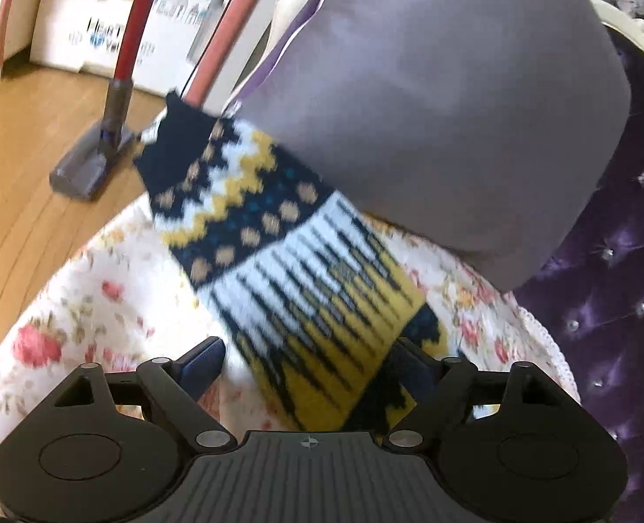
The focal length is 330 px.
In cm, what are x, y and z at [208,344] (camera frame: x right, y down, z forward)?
(-4.4, 3.2, 11.7)

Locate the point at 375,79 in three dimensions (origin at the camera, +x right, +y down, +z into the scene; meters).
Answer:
(0.030, -0.101, 0.158)

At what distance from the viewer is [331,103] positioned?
164 millimetres

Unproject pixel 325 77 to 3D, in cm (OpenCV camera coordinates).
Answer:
(0.3, -10.2, 16.0)

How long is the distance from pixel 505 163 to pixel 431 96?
0.255 ft

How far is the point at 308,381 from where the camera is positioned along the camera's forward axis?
12.9cm

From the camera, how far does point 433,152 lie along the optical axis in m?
0.181

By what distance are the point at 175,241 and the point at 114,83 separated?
48.1cm

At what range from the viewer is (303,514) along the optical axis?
0.040 metres

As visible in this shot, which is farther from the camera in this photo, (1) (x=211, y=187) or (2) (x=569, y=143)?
(2) (x=569, y=143)

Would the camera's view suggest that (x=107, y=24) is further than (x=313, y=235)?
Yes

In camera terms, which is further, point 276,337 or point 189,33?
point 189,33

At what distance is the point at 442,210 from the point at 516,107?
93 millimetres

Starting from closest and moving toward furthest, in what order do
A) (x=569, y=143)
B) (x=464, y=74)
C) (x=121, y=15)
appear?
(x=464, y=74) < (x=569, y=143) < (x=121, y=15)

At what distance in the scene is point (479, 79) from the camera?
0.516 feet

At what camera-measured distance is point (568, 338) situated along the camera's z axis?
35.0 centimetres

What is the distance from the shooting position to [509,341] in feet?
0.836

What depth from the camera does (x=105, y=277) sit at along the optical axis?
127mm

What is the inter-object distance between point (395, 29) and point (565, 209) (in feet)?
0.758

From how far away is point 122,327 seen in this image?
0.125 metres

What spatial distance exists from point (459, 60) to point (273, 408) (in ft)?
0.676

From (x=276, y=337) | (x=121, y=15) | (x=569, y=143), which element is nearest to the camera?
(x=276, y=337)

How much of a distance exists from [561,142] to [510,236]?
0.311 ft
